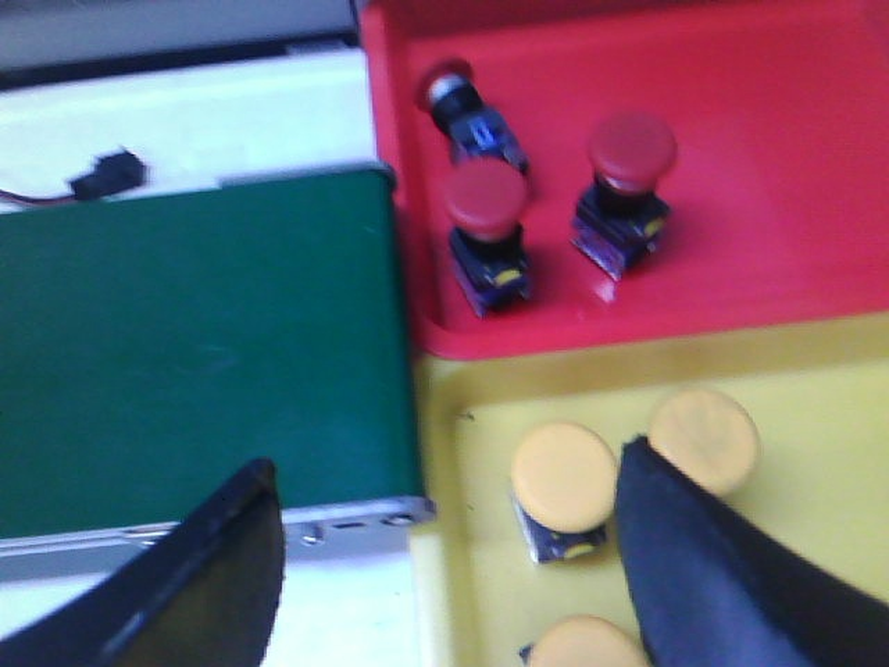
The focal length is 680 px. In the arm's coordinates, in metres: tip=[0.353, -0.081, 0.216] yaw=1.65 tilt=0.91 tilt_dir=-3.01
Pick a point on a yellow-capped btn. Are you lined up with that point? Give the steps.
Yellow-capped btn: pixel (581, 639)
Spot straight below the gripper: (493, 643)
Error right in the image ≈ 0.030 m
Error up in the image ≈ -0.007 m
Image right, in the arm's axes = (cos(yaw), sin(yaw)) = (cos(1.65), sin(1.65)) = (-0.079, 0.997)
Image up, in the arm's axes = (-sin(yaw), cos(yaw)) = (-0.997, -0.079)
Move = error right × image right + error up × image up = 0.030 × (-0.079, 0.997) + (-0.007) × (-0.997, -0.079) = (0.005, 0.030) m
Target = tip + move = (0.353, -0.081) + (0.005, 0.030) = (0.358, -0.051) m
Length of the move = √(0.005² + 0.030²) = 0.030 m
Lined up (within 0.02 m)? 0.030 ≥ 0.02, so no
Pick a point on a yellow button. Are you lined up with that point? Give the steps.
Yellow button: pixel (563, 464)
Spot straight below the gripper: (493, 643)
Error right in the image ≈ 0.030 m
Error up in the image ≈ 0.048 m
Image right, in the arm's axes = (cos(yaw), sin(yaw)) = (cos(1.65), sin(1.65)) = (-0.079, 0.997)
Image up, in the arm's axes = (-sin(yaw), cos(yaw)) = (-0.997, -0.079)
Move = error right × image right + error up × image up = 0.030 × (-0.079, 0.997) + 0.048 × (-0.997, -0.079) = (-0.050, 0.026) m
Target = tip + move = (0.353, -0.081) + (-0.050, 0.026) = (0.303, -0.055) m
Length of the move = √((-0.050)² + 0.026²) = 0.056 m
Lined up (within 0.02 m)? 0.056 ≥ 0.02, so no
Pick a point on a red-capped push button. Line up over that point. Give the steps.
Red-capped push button: pixel (486, 193)
Spot straight below the gripper: (493, 643)
Error right in the image ≈ 0.009 m
Error up in the image ≈ 0.167 m
Image right, in the arm's axes = (cos(yaw), sin(yaw)) = (cos(1.65), sin(1.65)) = (-0.079, 0.997)
Image up, in the arm's axes = (-sin(yaw), cos(yaw)) = (-0.997, -0.079)
Move = error right × image right + error up × image up = 0.009 × (-0.079, 0.997) + 0.167 × (-0.997, -0.079) = (-0.167, -0.004) m
Target = tip + move = (0.353, -0.081) + (-0.167, -0.004) = (0.186, -0.085) m
Length of the move = √((-0.167)² + (-0.004)²) = 0.167 m
Lined up already (within 0.02 m)? 0.167 ≥ 0.02, so no
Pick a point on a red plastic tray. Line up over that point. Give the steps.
Red plastic tray: pixel (770, 91)
Spot straight below the gripper: (493, 643)
Error right in the image ≈ 0.182 m
Error up in the image ≈ 0.295 m
Image right, in the arm's axes = (cos(yaw), sin(yaw)) = (cos(1.65), sin(1.65)) = (-0.079, 0.997)
Image up, in the arm's axes = (-sin(yaw), cos(yaw)) = (-0.997, -0.079)
Move = error right × image right + error up × image up = 0.182 × (-0.079, 0.997) + 0.295 × (-0.997, -0.079) = (-0.308, 0.158) m
Target = tip + move = (0.353, -0.081) + (-0.308, 0.158) = (0.045, 0.077) m
Length of the move = √((-0.308)² + 0.158²) = 0.346 m
Lined up already (within 0.02 m)? 0.346 ≥ 0.02, so no
